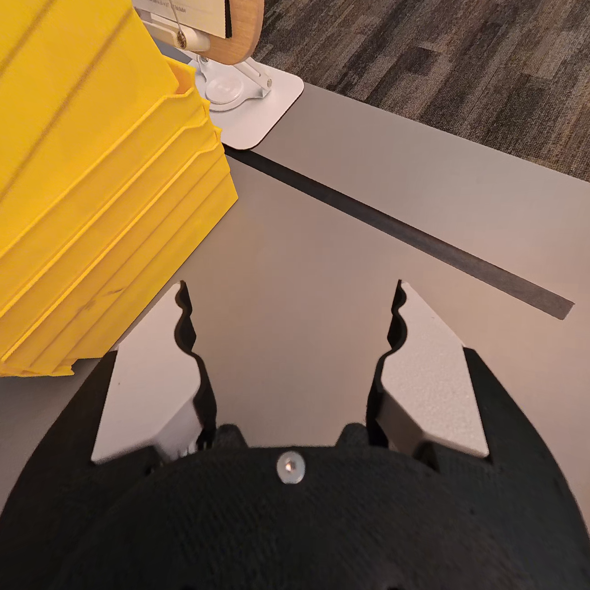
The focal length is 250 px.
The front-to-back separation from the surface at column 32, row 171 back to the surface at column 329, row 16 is 144.2 centimeters.
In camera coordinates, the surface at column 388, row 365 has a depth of 7.7 centimeters.
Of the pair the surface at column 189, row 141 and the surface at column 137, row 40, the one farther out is the surface at column 189, row 141.
